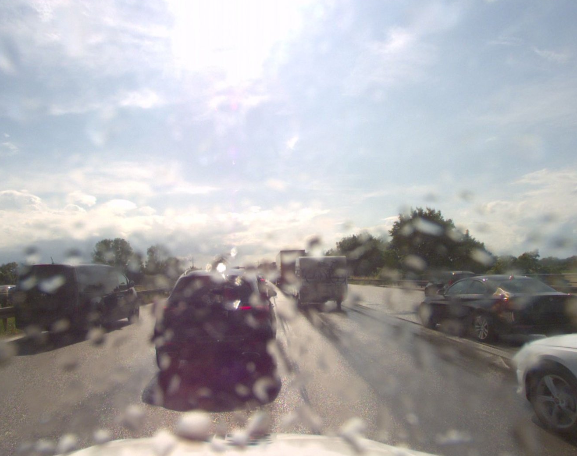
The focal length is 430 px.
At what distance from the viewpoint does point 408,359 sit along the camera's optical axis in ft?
24.8

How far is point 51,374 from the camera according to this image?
5972 millimetres

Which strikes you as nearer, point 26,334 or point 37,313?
point 37,313

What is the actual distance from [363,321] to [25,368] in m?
10.2

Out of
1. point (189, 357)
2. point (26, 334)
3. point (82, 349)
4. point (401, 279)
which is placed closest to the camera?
point (189, 357)

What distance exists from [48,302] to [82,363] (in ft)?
11.4

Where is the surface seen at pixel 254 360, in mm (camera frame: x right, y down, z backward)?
(-489, 1800, -5693)

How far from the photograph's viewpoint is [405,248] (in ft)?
176

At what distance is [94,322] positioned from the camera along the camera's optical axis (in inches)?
407

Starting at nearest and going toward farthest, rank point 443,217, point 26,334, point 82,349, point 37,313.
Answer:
point 82,349 → point 37,313 → point 26,334 → point 443,217

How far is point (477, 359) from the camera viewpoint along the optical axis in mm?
7664

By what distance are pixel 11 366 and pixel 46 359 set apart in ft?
2.62

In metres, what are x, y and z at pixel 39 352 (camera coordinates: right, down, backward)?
(-5.23, 2.55, -8.08)

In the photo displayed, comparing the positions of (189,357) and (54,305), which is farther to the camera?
(54,305)

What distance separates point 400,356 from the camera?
25.6ft

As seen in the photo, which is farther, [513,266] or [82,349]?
[513,266]

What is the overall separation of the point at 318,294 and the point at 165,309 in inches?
548

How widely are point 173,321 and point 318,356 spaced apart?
10.5 ft

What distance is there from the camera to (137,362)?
704 centimetres

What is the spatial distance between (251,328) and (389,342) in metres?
4.70

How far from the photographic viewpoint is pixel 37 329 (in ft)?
30.4

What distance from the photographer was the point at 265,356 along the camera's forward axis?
587 cm

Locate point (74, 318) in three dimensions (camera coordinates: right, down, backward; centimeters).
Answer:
(-524, 216, -958)
